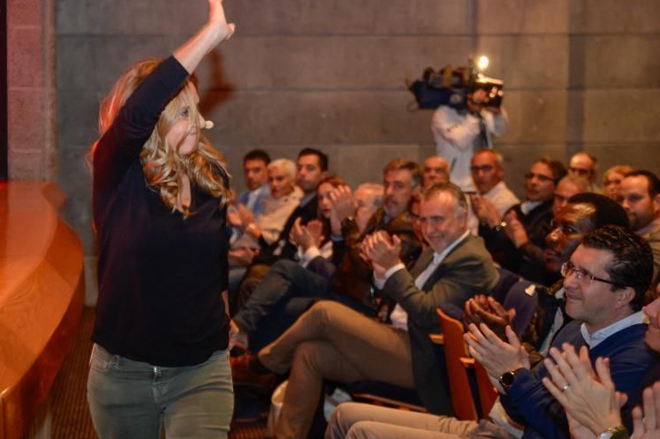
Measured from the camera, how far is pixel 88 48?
833cm

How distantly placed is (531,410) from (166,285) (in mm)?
1087

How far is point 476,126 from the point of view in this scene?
307 inches

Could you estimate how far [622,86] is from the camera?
8.91 metres

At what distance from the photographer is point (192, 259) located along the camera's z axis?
2.52 metres

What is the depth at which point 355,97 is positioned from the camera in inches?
341

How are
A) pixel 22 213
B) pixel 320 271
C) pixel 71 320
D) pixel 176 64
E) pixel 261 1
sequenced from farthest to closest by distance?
pixel 261 1 > pixel 320 271 > pixel 22 213 > pixel 71 320 > pixel 176 64

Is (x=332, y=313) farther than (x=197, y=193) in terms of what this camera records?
Yes

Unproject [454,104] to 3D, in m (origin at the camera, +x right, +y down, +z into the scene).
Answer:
(0.98, -0.90, 7.87)

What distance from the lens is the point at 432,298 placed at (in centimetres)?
429

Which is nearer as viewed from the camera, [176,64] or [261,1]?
[176,64]

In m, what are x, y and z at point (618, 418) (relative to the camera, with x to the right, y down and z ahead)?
(0.67, 0.46, 2.33)

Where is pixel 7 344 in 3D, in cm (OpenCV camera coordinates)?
(-65, 25, 201)

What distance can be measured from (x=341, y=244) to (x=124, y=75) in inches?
128

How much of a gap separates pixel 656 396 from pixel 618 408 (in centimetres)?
19

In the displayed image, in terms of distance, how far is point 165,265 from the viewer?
8.17ft

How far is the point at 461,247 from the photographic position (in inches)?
176

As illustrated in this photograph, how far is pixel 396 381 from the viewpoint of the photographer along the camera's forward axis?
4.43m

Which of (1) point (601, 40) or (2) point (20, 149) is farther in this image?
(1) point (601, 40)

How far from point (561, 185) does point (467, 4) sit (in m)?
3.28

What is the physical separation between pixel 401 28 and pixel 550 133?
5.20ft

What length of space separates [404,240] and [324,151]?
3375 mm

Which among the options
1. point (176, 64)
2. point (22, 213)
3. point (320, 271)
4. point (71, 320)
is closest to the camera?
point (176, 64)
